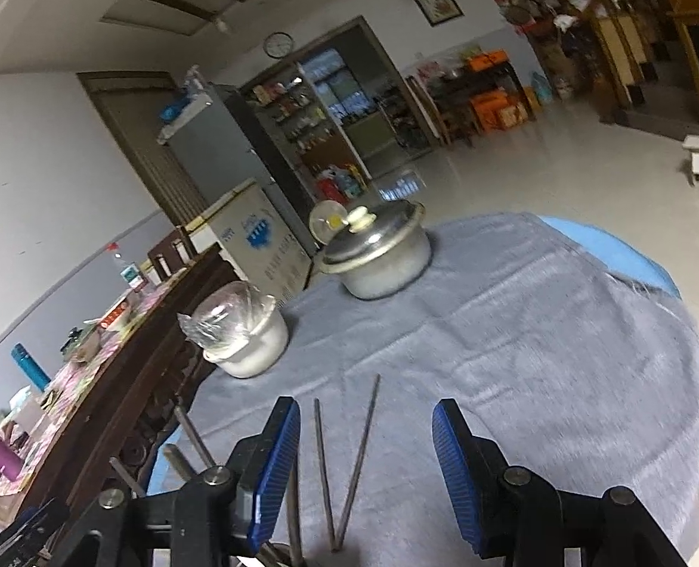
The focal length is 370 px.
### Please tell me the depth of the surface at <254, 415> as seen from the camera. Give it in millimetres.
It's 559 millimetres away.

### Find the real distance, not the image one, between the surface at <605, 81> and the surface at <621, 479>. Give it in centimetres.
roughly 328.1 centimetres

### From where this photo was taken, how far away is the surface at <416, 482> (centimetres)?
31.2 centimetres.

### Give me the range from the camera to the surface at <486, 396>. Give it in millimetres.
I'd say 352 millimetres.

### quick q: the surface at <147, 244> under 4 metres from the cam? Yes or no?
Yes.

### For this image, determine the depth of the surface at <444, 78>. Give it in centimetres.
About 344.3 centimetres.

